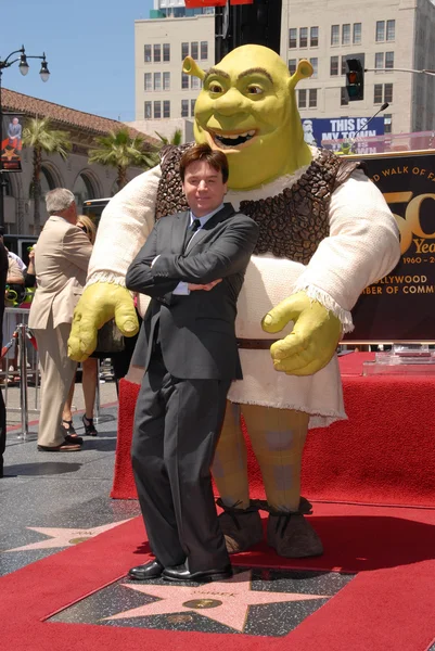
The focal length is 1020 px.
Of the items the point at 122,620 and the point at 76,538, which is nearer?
the point at 122,620

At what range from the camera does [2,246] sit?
20.2 feet

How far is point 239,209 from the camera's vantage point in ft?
14.0

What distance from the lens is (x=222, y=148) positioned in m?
4.14

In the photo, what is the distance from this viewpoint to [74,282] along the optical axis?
734 cm

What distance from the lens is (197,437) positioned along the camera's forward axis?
379 centimetres

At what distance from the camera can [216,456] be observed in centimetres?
429

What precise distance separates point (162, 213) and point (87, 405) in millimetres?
3865

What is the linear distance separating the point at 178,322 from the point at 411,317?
3185 mm

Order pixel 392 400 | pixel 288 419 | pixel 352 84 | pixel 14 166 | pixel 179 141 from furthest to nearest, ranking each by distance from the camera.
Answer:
1. pixel 179 141
2. pixel 14 166
3. pixel 352 84
4. pixel 392 400
5. pixel 288 419

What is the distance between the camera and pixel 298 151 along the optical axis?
168 inches

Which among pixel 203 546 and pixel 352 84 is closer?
pixel 203 546

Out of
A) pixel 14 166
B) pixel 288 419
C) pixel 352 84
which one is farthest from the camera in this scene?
pixel 14 166

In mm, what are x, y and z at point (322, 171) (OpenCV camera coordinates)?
(438, -639, 4258)

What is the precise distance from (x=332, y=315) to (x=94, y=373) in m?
4.28

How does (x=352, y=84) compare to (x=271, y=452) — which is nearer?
(x=271, y=452)

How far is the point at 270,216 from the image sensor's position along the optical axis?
4.20 meters

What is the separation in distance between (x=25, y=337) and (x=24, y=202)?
37.2m

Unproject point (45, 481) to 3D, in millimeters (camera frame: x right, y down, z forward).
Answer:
(-1043, 942, 6191)

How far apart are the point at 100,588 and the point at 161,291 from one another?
3.69 ft

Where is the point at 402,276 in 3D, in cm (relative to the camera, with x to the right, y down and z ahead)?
(121, -32, 665)

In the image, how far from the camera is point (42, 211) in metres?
46.2

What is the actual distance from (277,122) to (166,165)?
0.57m
